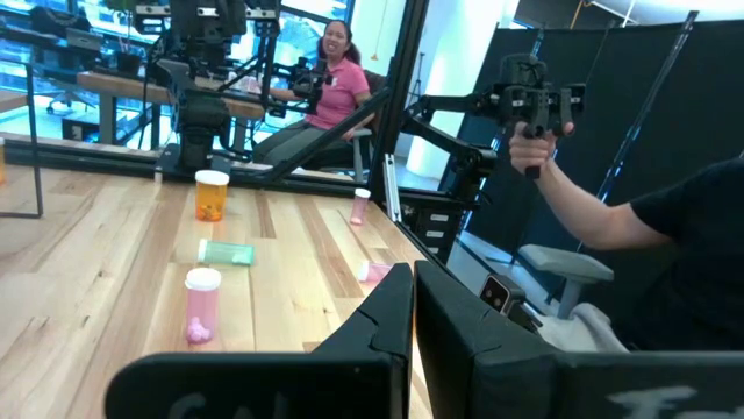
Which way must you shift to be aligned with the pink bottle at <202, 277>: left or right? left
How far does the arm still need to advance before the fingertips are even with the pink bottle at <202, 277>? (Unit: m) 0.182 m
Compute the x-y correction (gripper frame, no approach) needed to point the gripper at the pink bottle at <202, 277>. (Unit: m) left: 0.157 m; down: 0.104 m
